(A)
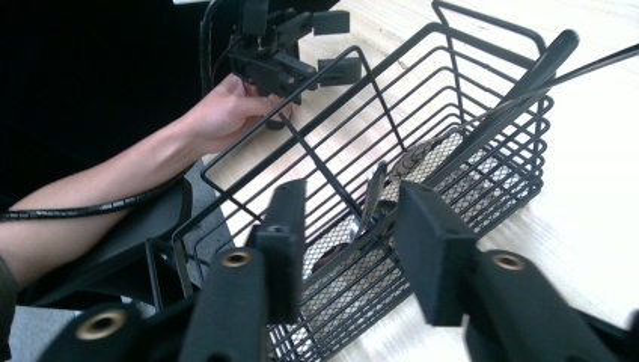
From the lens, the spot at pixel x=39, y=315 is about 1339mm away.
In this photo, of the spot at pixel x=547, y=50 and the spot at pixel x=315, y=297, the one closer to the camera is the spot at pixel x=547, y=50.
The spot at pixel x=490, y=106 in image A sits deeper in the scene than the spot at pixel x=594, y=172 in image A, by 62mm.
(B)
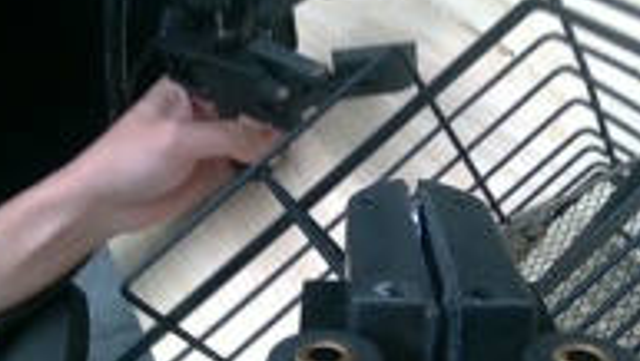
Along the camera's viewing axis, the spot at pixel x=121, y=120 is 397mm out.
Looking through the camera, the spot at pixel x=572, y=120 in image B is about 355mm away.
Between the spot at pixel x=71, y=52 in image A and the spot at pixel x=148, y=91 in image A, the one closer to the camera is the spot at pixel x=71, y=52 in image A.
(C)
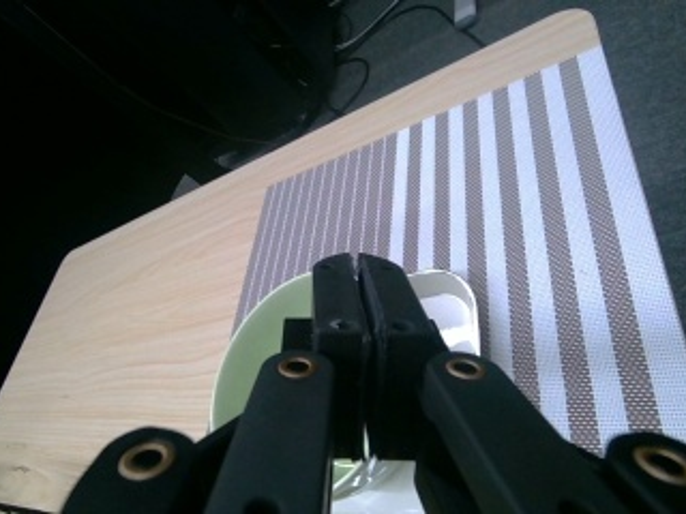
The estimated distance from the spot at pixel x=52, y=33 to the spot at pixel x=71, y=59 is 82mm.
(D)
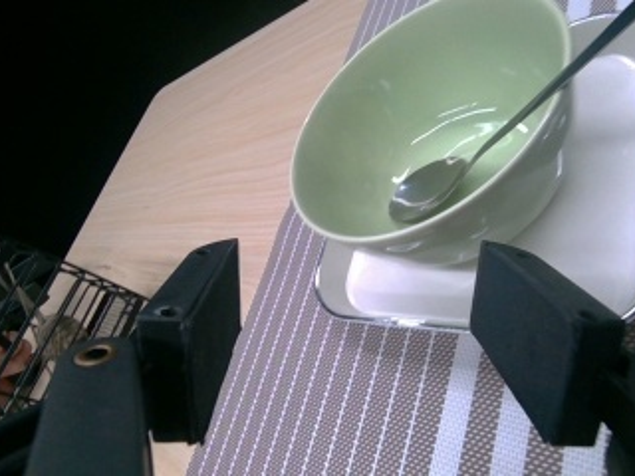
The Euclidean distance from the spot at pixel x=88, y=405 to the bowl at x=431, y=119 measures 206mm.
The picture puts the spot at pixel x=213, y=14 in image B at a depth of 356mm.
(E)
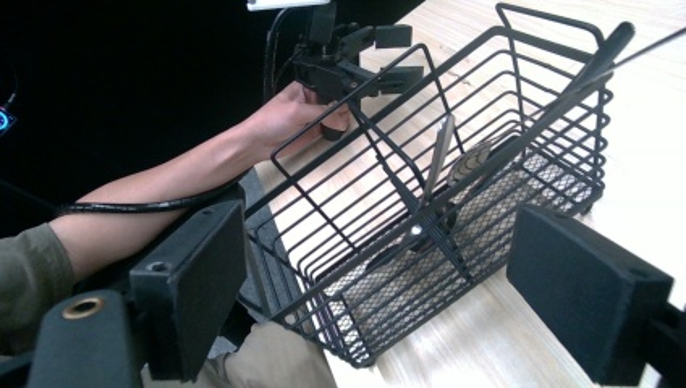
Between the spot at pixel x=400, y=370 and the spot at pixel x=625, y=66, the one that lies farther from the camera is the spot at pixel x=625, y=66.
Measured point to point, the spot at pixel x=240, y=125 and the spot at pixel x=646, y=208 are 359mm apart.
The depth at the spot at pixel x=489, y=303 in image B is 75mm.
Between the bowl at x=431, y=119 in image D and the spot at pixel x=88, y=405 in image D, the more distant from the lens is the bowl at x=431, y=119 in image D.
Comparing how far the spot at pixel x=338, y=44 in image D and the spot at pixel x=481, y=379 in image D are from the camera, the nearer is the spot at pixel x=481, y=379 in image D.
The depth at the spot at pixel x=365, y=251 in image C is 351mm.
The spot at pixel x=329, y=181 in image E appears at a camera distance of 395mm.
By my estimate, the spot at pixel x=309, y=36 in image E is 323mm from the camera.
